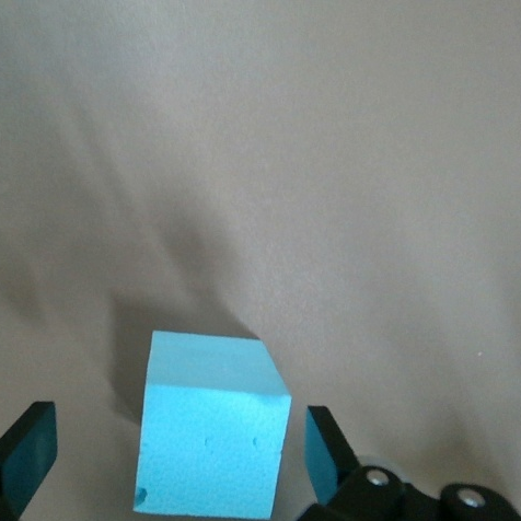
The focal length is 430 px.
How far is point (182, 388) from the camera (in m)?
0.159
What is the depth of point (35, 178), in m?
0.203
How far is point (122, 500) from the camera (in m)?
0.240
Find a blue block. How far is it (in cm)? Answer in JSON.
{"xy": [218, 400], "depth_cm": 16.0}
